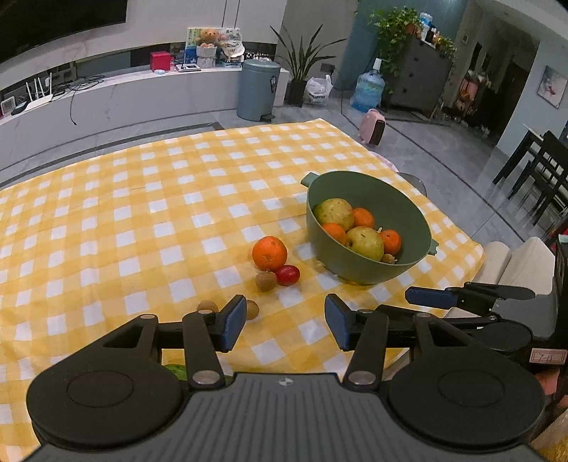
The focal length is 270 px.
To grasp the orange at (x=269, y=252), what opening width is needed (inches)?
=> around 1.8 in
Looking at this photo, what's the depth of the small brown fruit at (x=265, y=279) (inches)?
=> around 12.7 in
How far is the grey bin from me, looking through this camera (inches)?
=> around 56.3 in
